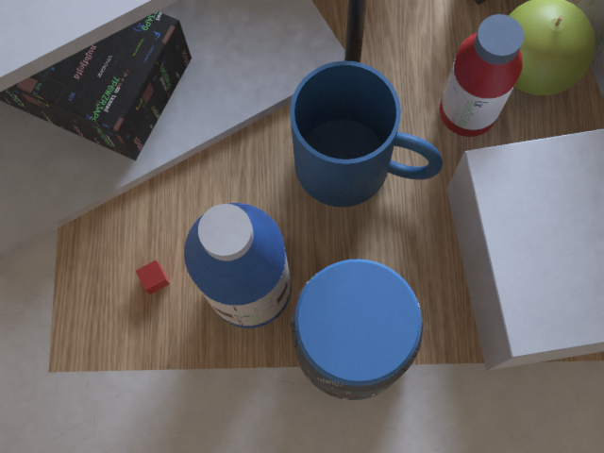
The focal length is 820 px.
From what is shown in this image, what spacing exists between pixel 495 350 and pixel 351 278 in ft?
0.403

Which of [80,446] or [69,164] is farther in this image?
[69,164]

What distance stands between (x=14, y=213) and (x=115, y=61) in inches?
5.63

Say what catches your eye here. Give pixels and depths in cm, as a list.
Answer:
- jar (356, 328): 50.0 cm
- mug (349, 129): 64.5 cm
- bottle (482, 76): 55.6 cm
- cube (152, 276): 60.4 cm

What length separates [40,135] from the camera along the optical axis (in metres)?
0.641

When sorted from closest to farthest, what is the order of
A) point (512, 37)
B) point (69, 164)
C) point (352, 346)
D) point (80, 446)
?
point (352, 346), point (512, 37), point (80, 446), point (69, 164)

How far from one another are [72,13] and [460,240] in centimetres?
32.5

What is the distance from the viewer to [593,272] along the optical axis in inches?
20.80

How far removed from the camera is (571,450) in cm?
58.1

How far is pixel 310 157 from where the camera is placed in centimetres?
55.0

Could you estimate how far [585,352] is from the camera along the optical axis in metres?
0.576

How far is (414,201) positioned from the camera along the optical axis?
0.632 m

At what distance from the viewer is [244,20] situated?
66.3cm

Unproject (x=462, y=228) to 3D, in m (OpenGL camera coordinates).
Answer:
(0.118, -0.002, -0.598)

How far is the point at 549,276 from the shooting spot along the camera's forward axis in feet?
1.733

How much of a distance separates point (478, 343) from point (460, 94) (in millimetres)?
182

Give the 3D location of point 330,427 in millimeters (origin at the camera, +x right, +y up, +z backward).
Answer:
(21, -145, -589)

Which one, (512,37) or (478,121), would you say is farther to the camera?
(478,121)
